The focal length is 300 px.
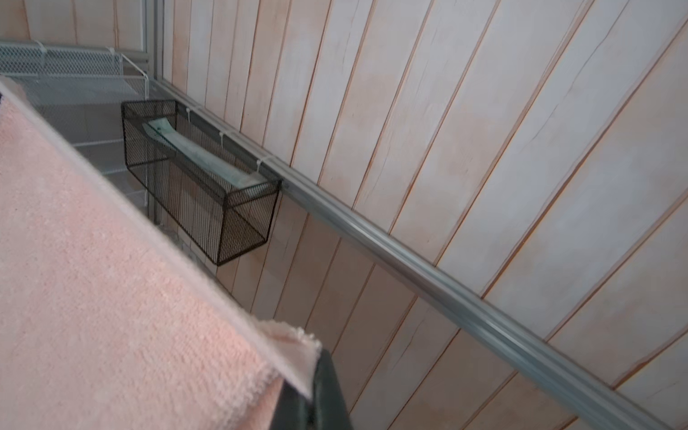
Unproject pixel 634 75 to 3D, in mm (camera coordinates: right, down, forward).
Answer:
(251, -116, 293)

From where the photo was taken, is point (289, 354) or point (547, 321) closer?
point (289, 354)

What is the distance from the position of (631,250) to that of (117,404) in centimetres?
42.0

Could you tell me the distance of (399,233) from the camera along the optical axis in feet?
1.504

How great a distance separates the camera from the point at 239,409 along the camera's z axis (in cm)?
8.7

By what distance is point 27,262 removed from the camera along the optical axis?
13.5 cm

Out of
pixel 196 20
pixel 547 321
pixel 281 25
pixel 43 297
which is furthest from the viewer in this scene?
pixel 196 20

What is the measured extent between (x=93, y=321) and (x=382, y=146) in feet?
1.243

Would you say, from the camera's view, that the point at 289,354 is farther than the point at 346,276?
No

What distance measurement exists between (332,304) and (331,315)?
0.021 m

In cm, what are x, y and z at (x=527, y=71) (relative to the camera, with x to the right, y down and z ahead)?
(18.6, -14.0, 32.9)

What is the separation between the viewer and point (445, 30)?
1.163 feet

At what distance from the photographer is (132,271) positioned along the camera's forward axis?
0.112m

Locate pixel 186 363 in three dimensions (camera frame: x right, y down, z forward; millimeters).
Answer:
(-52, 46, 97)

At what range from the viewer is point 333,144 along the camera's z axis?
475mm

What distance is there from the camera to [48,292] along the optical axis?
127 millimetres

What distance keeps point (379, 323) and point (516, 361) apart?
19.5 centimetres

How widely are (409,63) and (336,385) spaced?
385 mm

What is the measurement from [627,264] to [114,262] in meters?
0.427

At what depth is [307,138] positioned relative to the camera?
0.498 meters

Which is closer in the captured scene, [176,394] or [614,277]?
[176,394]

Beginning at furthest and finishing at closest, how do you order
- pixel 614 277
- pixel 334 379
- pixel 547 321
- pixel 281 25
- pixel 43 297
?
1. pixel 281 25
2. pixel 547 321
3. pixel 614 277
4. pixel 43 297
5. pixel 334 379

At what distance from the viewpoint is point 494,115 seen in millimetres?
355
